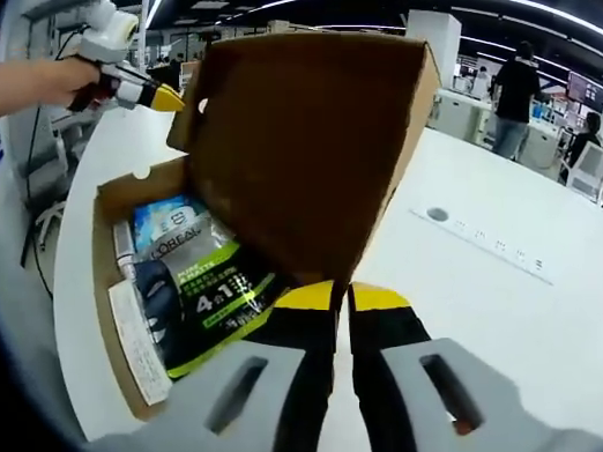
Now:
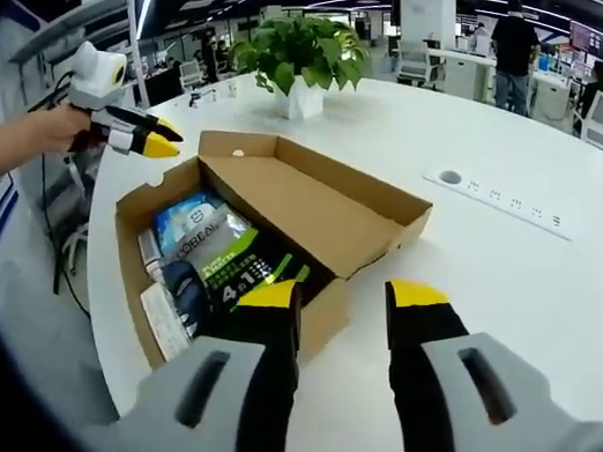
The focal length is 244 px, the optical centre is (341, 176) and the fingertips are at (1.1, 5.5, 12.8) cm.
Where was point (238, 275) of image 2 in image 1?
[216, 286]
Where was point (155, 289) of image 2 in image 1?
[125, 286]
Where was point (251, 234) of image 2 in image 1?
[232, 246]
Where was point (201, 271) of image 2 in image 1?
[176, 275]
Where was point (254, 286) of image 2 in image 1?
[232, 300]
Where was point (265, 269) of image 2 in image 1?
[244, 285]
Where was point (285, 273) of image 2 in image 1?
[266, 292]
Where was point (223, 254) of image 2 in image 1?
[201, 262]
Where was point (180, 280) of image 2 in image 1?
[153, 281]
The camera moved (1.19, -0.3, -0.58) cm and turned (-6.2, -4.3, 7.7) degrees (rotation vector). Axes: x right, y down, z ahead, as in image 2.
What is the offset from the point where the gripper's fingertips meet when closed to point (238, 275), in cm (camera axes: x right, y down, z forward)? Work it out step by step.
In image 1: (216, 286)
Lens distortion: too large to triangulate
Depth by eye ~ 18.6 cm
Right of the camera ~ -8.9 cm
Down from the camera ~ 8.6 cm
Offset = (right, down, depth) - fingertips = (-8.9, 8.6, 18.6) - (1.1, 5.5, 12.8) = (-10.0, 3.1, 5.8) cm
Between the fingers? no
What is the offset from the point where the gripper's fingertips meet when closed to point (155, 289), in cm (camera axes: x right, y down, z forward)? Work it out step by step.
In image 1: (125, 286)
Lens distortion: too large to triangulate
Depth by eye ~ 15.8 cm
Right of the camera ~ -17.2 cm
Down from the camera ~ 10.5 cm
Offset = (right, down, depth) - fingertips = (-17.2, 10.5, 15.8) - (1.1, 5.5, 12.8) = (-18.3, 5.0, 3.0) cm
Between the fingers? no
